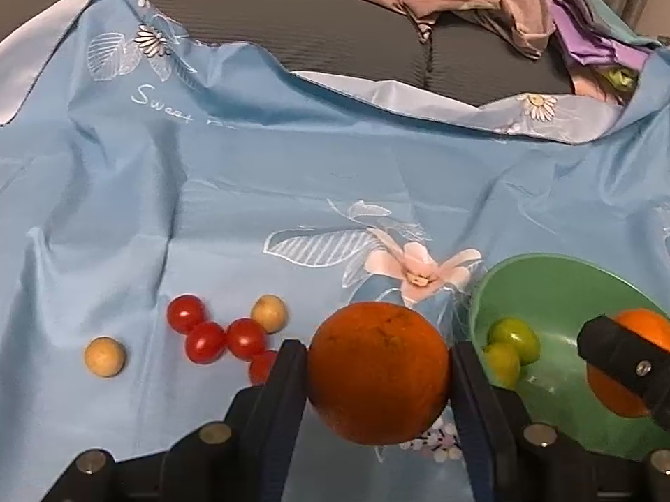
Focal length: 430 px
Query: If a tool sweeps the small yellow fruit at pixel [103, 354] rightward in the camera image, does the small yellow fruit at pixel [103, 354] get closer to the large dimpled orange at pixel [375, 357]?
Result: yes
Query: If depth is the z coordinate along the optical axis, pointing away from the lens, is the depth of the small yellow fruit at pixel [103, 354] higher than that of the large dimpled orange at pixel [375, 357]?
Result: yes
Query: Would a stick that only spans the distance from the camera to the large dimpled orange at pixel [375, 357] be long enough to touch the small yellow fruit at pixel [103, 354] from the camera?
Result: no
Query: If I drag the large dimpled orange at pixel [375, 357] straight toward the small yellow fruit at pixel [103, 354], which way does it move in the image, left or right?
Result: left
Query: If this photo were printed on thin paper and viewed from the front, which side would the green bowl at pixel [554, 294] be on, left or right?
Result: right
